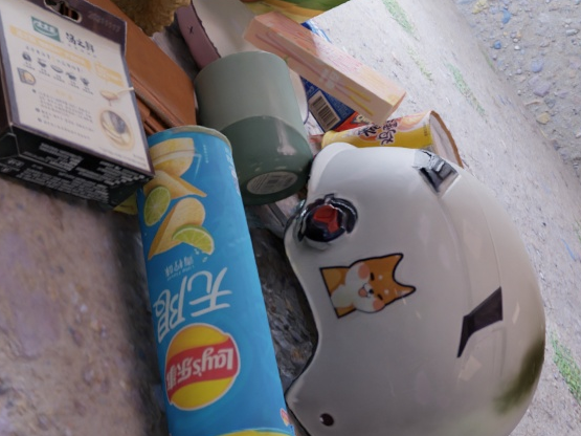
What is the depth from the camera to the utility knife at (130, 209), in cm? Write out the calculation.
Opposite edges: (115, 206), (271, 217)
Actual span across the line of sight ≈ 11.4 cm
Span in the image = √((271 − 115)² + (217 − 206)²) = 156 px
Focal length ≈ 960 px
Depth = focal length × actual span ÷ span in the image = 960 × 11.4 ÷ 156 = 70.2 cm
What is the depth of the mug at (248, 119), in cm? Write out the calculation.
Opposite edges: (221, 57), (298, 191)
Actual span across the line of sight ≈ 12.9 cm
Span in the image = √((298 − 221)² + (191 − 57)²) = 155 px
Depth = focal length × actual span ÷ span in the image = 960 × 12.9 ÷ 155 = 79.9 cm
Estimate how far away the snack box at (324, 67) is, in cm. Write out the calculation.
Opposite edges: (254, 17), (395, 110)
Actual span across the line of sight ≈ 16.3 cm
Span in the image = √((395 − 254)² + (110 − 17)²) = 169 px
Depth = focal length × actual span ÷ span in the image = 960 × 16.3 ÷ 169 = 92.6 cm
